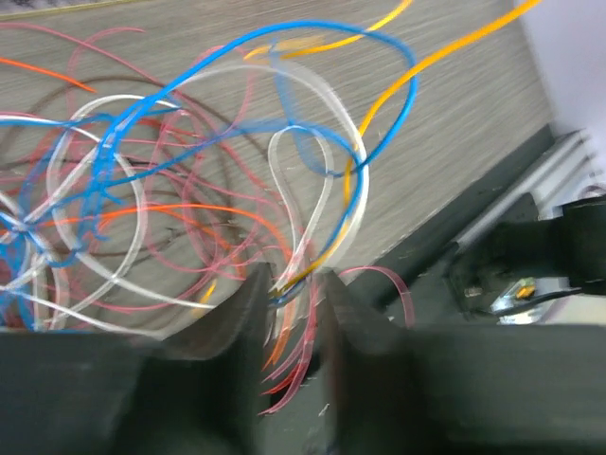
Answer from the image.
How far back from the lens is pixel (500, 120) (centimetres)?

Roughly 47.1 cm.

Estimate the distance that separates pixel (326, 414) and pixel (500, 120). Use centimetres.

Roughly 40.9 cm.

Pixel (170, 279) is how far from the camera (centimetres)?

Roughly 24.2 cm.

Is pixel (109, 154) or is pixel (248, 75) the farther one from the camera?

Pixel (248, 75).

what is distance of pixel (326, 414) to the camera
Use centimetres.

Roughly 29.3 cm.

Any idea how far pixel (109, 154) is from pixel (248, 75) (centimetres)?

Roughly 12.3 cm.

I'd like the distance from the camera to pixel (112, 170). Use centimetres.

Roughly 23.0 cm.

Give me the range from the camera to pixel (206, 214). Use centimetres.

Roughly 25.8 cm.

